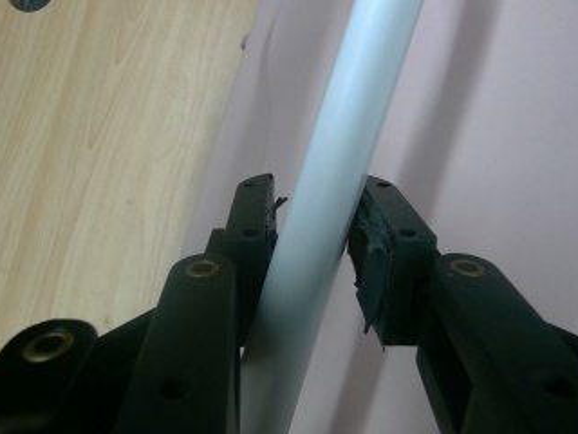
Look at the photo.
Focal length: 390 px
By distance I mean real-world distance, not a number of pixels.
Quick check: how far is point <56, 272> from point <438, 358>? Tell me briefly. That's roughly 34.4 cm.
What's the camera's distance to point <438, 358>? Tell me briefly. About 7.5 cm from the camera.
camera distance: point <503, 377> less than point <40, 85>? yes
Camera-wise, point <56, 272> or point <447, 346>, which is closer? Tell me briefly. Point <447, 346> is in front.
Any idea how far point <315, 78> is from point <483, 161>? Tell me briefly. Roughly 10.0 cm.
